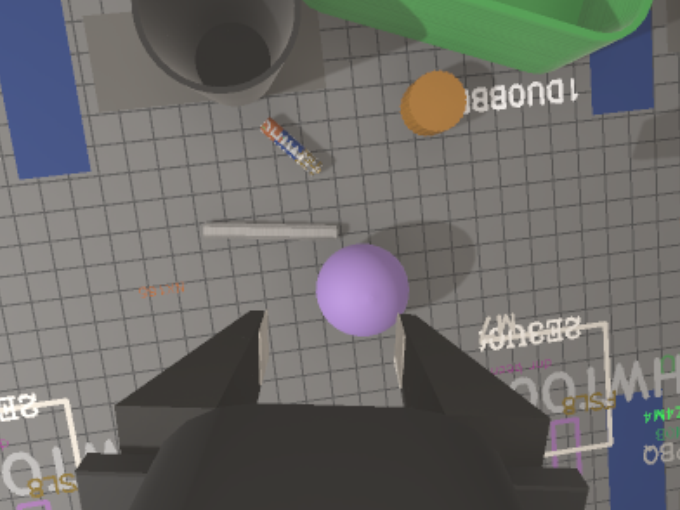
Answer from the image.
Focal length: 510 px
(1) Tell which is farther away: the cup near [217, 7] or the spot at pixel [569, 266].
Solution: The spot at pixel [569, 266]
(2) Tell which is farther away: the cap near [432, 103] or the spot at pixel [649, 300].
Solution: The spot at pixel [649, 300]
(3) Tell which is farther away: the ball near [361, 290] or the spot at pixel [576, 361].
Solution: The spot at pixel [576, 361]
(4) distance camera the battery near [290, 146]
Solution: ~12.5 inches
